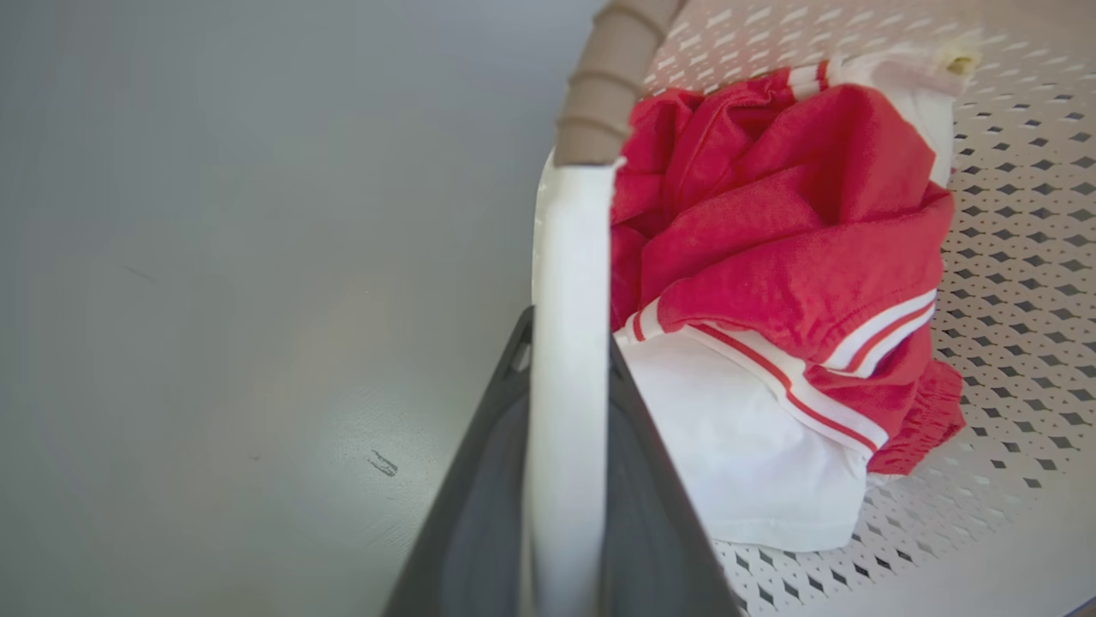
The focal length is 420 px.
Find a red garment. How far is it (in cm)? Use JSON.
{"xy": [782, 211], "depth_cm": 12.9}
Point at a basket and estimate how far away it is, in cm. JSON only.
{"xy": [972, 545], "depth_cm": 15.7}
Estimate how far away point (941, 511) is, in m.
0.171
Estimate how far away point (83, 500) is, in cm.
18.7
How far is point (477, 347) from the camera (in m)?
0.209
